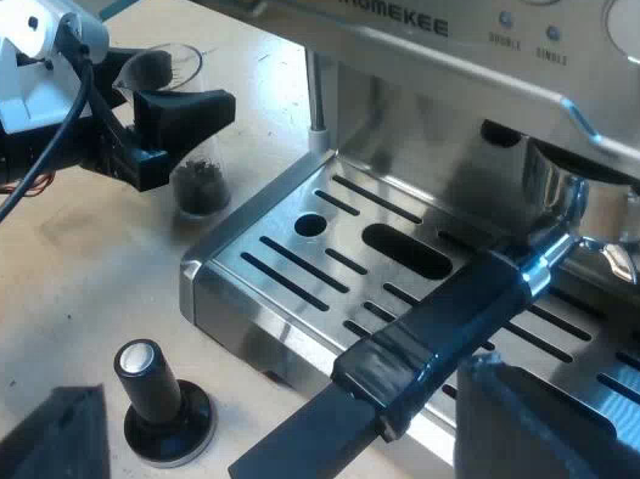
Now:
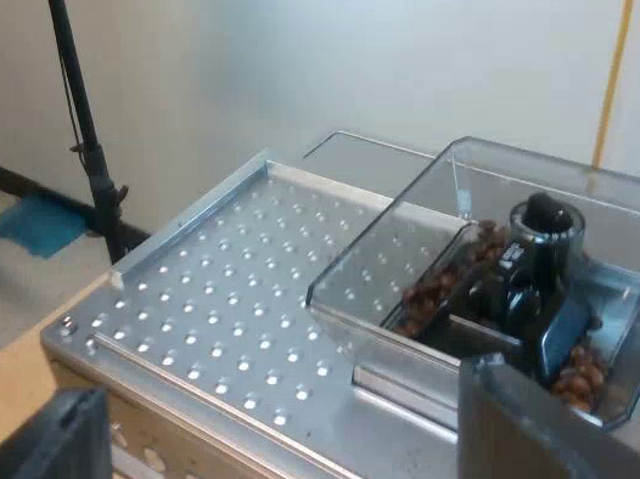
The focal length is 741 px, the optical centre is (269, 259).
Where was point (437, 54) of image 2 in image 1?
out of view
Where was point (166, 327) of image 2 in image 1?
out of view
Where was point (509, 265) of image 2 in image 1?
out of view
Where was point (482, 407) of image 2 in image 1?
on the gripper
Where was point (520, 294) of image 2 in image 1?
out of view
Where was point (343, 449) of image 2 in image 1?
out of view
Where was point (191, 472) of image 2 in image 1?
out of view
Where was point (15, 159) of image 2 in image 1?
out of view
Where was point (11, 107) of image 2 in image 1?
out of view
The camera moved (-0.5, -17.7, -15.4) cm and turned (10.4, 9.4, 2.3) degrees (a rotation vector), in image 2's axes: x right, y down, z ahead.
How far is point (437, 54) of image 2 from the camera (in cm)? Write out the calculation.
Match in image 1: out of view, so can't triangulate
Estimated depth ≈ 118.6 cm
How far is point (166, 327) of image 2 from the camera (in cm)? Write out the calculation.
Match in image 1: out of view, so can't triangulate
Estimated depth ≈ 40.3 cm
